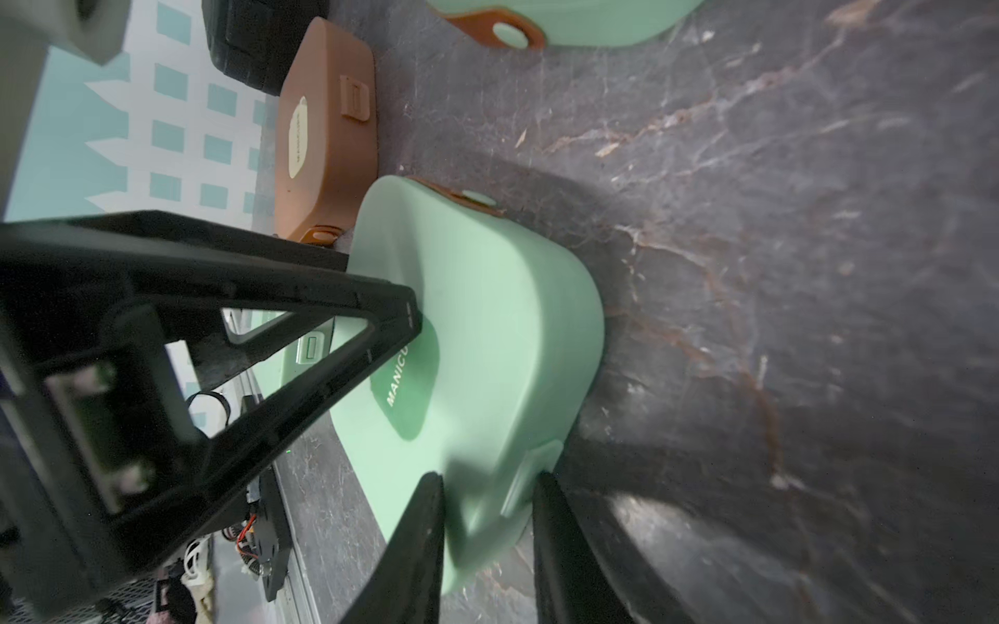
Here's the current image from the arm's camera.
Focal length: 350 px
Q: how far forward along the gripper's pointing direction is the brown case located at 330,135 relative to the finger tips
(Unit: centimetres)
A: 13.6 cm
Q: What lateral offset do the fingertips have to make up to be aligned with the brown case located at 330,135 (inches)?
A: 3.4 in to the left
